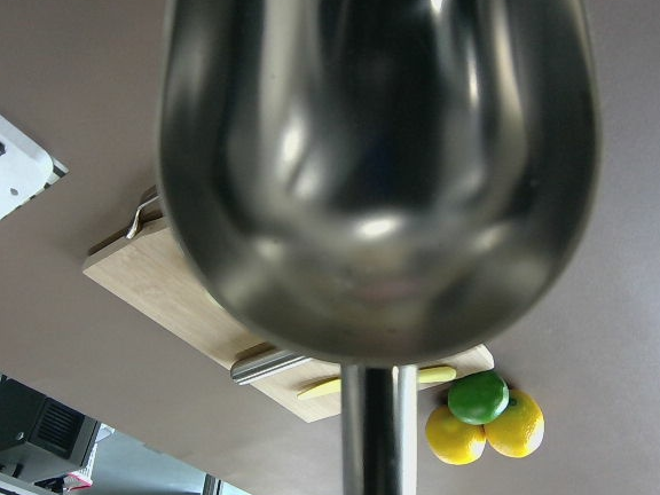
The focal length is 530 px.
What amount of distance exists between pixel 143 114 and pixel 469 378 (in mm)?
398

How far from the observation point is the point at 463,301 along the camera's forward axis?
13.3cm

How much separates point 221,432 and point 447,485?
0.338m

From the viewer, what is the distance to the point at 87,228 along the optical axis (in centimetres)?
42.8

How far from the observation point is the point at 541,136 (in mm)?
137

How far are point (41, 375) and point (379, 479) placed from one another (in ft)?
1.931

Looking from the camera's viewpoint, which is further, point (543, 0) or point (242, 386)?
point (242, 386)

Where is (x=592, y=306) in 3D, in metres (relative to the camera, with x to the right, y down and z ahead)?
(0.237, 0.053, 0.478)

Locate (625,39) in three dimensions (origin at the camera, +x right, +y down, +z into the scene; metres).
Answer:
(0.173, -0.122, 0.310)

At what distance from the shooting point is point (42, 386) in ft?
1.974

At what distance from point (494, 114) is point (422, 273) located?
4.5 cm

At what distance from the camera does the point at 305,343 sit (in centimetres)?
12.3

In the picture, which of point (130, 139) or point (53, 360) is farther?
point (53, 360)

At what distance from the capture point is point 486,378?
0.538 m

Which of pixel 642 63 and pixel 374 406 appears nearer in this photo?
pixel 374 406

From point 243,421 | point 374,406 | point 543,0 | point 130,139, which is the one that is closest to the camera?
point 374,406

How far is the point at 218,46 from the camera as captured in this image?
130mm

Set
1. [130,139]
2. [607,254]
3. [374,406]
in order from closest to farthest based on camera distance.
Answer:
[374,406]
[130,139]
[607,254]

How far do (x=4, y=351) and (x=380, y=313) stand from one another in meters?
0.565

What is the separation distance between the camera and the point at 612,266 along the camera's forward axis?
17.39 inches

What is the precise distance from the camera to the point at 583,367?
546 mm

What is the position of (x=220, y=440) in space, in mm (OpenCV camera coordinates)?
(-141, 249, 682)

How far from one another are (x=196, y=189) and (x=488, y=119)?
0.251 feet
